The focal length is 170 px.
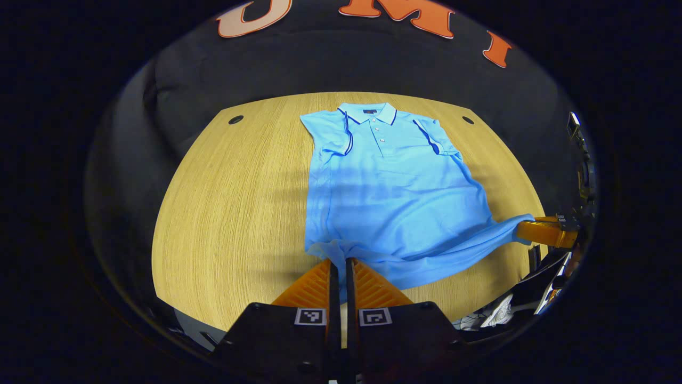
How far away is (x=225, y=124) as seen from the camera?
431 millimetres

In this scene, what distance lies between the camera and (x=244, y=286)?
0.616 feet

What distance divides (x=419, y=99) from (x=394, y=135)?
1.253 feet

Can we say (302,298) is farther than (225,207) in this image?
No

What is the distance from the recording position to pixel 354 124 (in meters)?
0.40

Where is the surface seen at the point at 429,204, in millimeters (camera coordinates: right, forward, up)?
(151, 262, -18)

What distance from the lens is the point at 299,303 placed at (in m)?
0.08

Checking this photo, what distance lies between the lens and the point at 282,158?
32.4cm

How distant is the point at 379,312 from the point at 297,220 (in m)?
0.21

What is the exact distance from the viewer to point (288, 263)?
8.47 inches

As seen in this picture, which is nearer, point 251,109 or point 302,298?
point 302,298

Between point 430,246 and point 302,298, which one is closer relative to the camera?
point 302,298

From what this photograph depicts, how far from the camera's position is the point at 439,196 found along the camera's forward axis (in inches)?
10.62

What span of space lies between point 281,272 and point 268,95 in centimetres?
65.9

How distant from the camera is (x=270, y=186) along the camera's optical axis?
0.28 metres

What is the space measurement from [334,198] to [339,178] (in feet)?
0.14

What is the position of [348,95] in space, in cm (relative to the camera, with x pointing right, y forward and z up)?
(3.0, 51.9, 40.7)
